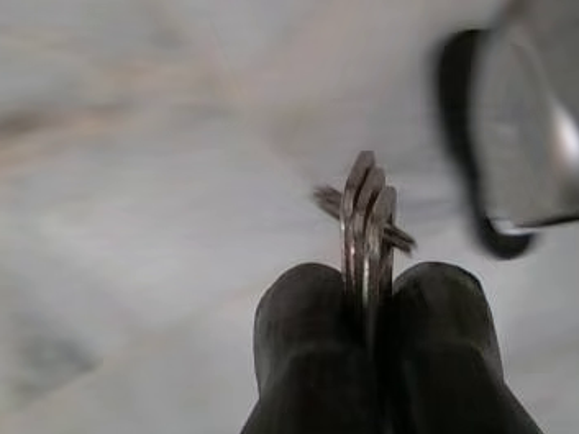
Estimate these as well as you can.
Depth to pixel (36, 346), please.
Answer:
29.7 inches or so.
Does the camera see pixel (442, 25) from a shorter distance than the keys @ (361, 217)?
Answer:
No.
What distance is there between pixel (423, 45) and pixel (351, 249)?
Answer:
Looks like 19.2 inches.
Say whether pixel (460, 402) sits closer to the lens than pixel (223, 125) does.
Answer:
Yes.
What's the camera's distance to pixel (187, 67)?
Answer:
Depth: 22.9 inches.
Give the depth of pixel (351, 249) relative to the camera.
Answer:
3.5 inches or so.
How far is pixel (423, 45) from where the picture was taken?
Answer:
Pixel (423, 45) sits about 21.4 inches away.
